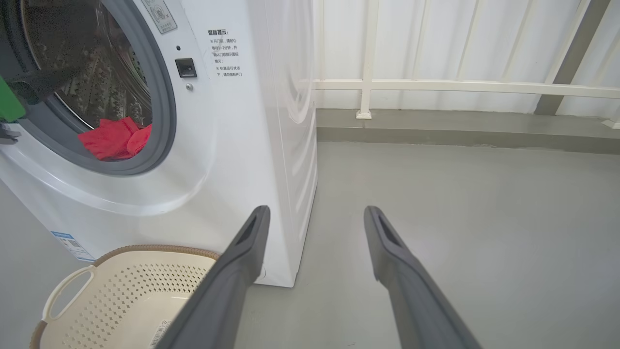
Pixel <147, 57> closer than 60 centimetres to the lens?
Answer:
Yes
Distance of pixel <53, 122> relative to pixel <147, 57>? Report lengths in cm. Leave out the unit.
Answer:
28
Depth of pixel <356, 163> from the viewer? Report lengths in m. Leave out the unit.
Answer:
0.88
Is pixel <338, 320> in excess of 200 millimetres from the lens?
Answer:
Yes
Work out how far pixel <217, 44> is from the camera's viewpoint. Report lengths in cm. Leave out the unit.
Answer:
23
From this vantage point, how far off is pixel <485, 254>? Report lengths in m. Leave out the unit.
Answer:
0.53
